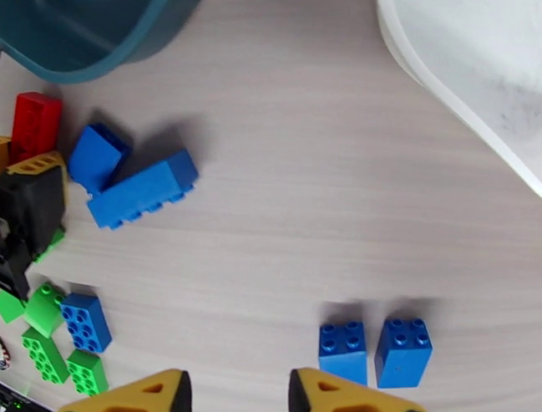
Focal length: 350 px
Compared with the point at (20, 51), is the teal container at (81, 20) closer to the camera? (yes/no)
no
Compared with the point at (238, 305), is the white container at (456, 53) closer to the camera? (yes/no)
yes
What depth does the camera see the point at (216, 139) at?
20 cm from the camera.
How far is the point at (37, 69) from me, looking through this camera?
Depth: 13 cm.
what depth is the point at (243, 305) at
It's roughly 24 cm from the lens.
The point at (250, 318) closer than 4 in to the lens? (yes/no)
no
